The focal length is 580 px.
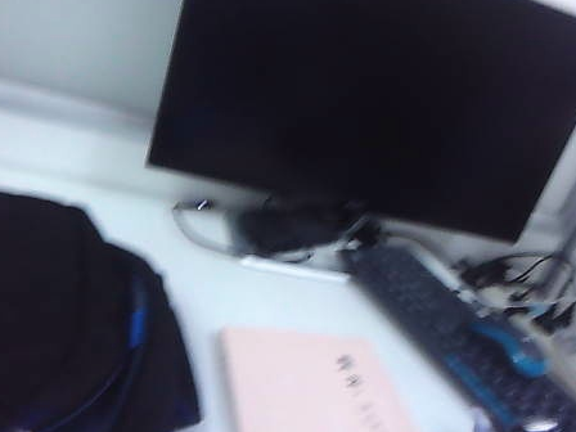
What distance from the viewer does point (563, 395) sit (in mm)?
652

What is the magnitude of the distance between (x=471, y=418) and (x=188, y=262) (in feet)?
1.147

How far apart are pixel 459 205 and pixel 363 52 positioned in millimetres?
271

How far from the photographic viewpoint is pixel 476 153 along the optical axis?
781mm

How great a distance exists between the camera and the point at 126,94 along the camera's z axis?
2.511ft

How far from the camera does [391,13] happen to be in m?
0.668

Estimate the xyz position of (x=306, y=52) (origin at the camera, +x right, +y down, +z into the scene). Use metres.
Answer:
(0.022, -0.190, 0.670)

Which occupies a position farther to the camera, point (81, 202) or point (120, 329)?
point (81, 202)

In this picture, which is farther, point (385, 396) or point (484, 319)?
point (484, 319)

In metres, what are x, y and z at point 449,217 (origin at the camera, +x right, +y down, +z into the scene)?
(0.230, 0.003, 0.824)

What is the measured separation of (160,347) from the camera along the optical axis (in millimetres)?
423

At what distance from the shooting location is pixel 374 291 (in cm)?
73.6

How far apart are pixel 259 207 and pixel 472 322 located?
32.6cm

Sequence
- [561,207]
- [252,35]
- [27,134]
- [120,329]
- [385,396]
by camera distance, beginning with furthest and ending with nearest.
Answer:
[561,207] → [27,134] → [252,35] → [385,396] → [120,329]

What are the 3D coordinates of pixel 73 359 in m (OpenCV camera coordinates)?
(-0.130, 0.087, 0.364)

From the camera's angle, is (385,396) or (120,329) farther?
(385,396)

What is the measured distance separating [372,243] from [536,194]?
0.810 feet

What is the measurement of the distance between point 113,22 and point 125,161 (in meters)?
0.178

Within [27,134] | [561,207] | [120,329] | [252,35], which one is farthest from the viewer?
[561,207]

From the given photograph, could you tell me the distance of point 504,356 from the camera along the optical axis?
2.180 ft

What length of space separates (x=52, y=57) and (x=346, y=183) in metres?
0.398

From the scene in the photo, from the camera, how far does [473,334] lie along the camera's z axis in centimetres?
69.5

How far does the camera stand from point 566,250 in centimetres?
101.8
